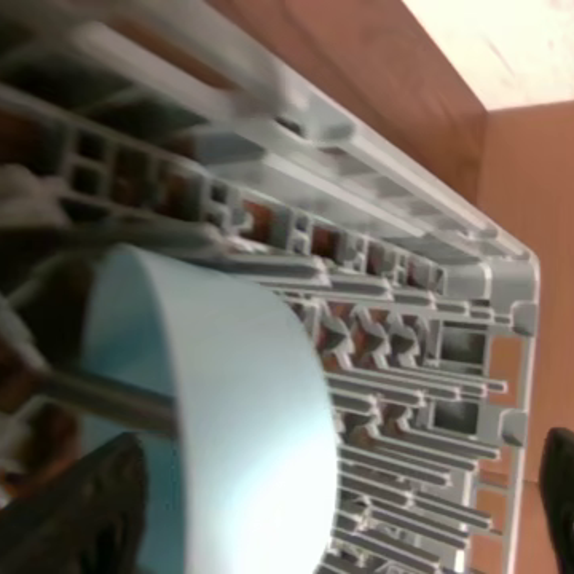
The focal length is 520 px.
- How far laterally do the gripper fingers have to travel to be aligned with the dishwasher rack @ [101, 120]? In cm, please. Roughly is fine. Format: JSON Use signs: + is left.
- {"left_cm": 9}
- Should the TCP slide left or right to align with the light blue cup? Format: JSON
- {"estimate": "left"}
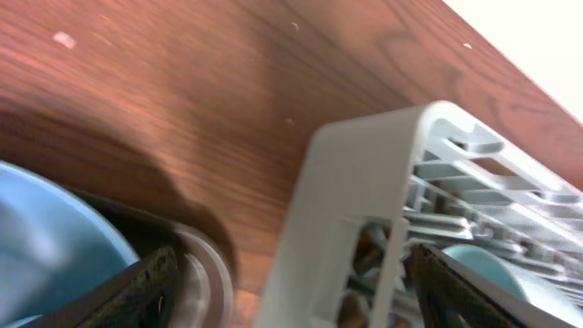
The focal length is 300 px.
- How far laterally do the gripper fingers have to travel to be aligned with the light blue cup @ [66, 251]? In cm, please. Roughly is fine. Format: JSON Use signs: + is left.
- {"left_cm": 12}
